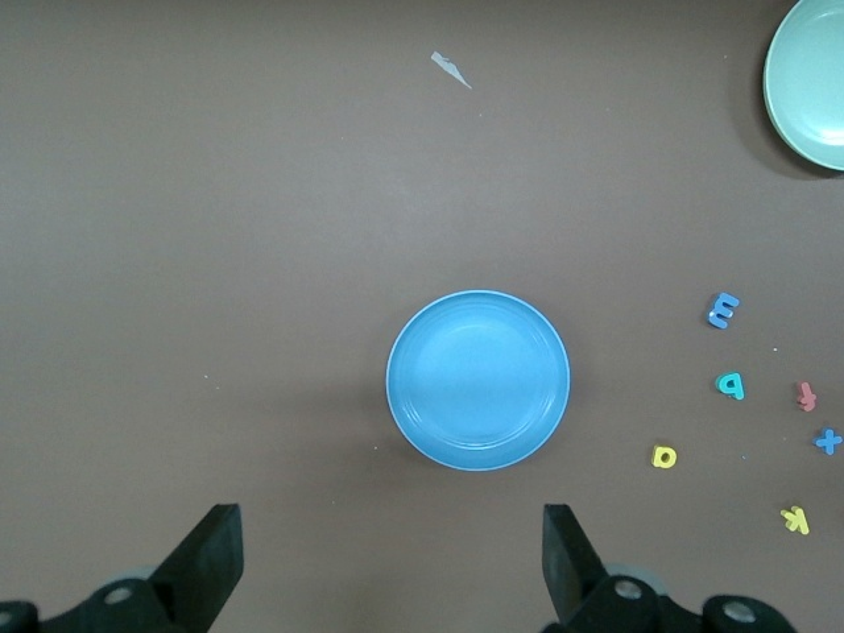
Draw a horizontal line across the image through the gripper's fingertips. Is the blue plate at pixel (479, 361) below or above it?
In the image, the blue plate at pixel (479, 361) is above the gripper's fingertips.

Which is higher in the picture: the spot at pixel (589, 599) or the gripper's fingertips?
In the picture, the gripper's fingertips appear higher than the spot at pixel (589, 599).

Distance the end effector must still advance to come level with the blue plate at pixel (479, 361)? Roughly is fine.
40 centimetres in the pointing direction.

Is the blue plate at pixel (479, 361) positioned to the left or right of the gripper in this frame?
Easy: right.

